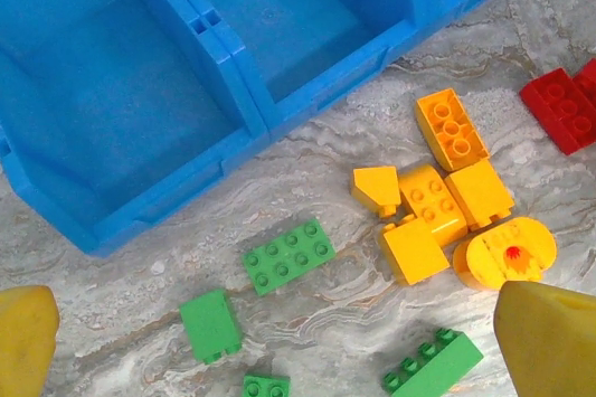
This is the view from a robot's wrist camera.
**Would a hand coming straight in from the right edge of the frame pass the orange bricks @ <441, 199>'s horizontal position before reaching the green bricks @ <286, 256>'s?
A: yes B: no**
A

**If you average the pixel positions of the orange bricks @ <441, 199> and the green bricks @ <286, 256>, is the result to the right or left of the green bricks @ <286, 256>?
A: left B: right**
B

